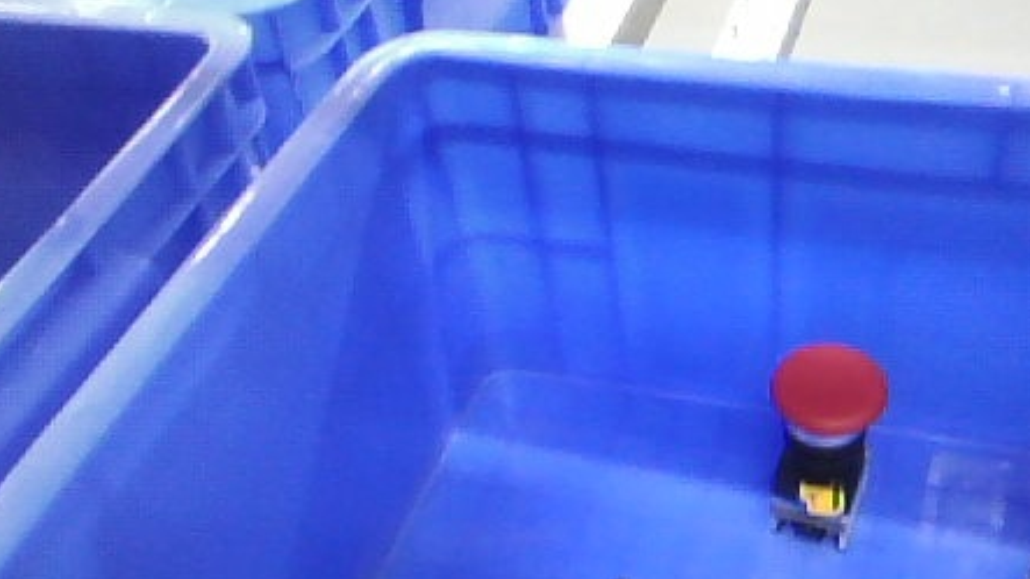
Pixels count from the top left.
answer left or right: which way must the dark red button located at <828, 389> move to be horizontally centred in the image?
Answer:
Left.
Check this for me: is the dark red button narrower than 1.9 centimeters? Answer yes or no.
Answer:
No.
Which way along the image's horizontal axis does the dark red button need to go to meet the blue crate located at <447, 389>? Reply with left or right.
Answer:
Left.
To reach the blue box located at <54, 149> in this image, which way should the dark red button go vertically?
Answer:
Up.
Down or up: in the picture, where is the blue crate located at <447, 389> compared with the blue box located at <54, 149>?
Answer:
Down.
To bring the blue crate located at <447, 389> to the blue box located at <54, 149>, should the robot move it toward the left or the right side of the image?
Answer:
Left.
